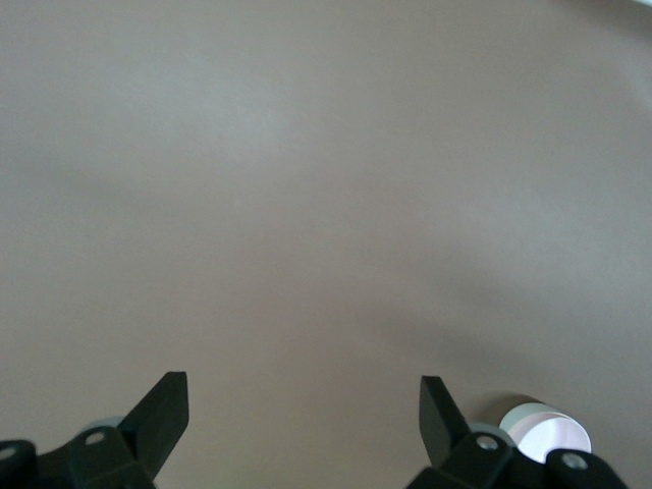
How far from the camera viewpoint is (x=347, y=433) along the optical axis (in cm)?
59.9

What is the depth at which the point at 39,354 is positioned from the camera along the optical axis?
59.4 cm

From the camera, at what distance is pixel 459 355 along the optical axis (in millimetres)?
575

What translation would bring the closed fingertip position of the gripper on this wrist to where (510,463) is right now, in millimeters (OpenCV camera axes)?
(56, -8, -66)

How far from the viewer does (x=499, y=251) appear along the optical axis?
54.8 centimetres

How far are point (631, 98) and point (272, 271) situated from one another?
528 mm

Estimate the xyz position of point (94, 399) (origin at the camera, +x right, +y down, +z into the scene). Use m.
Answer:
(-0.363, 0.233, 0.604)

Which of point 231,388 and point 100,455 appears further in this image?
point 231,388

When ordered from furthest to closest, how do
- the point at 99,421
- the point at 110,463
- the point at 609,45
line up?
the point at 99,421 > the point at 609,45 > the point at 110,463

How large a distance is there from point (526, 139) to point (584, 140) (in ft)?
0.252

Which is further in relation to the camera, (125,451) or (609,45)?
(609,45)

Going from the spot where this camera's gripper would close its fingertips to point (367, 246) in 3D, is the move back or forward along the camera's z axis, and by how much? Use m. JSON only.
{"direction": "forward", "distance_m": 0.389}

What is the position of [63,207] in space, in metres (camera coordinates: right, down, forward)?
(-0.377, -0.059, 0.556)

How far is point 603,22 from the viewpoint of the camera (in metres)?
0.495

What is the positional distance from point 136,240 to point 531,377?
1.994 feet

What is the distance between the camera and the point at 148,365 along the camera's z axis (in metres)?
0.592

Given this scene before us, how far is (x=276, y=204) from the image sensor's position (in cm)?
54.7

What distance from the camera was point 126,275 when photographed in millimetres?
570

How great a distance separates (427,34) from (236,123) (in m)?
0.274

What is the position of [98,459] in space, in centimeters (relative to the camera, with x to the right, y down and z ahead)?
(-5.6, 5.2, 9.6)

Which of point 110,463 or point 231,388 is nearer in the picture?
point 110,463

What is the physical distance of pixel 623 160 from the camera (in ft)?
1.715

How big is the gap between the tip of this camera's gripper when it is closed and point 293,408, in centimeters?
46.8

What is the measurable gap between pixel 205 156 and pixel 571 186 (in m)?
0.499

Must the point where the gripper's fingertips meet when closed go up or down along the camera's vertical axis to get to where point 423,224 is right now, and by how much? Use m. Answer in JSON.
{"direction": "up", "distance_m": 0.096}

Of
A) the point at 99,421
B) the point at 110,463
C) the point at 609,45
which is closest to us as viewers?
the point at 110,463

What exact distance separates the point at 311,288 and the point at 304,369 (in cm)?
12.4
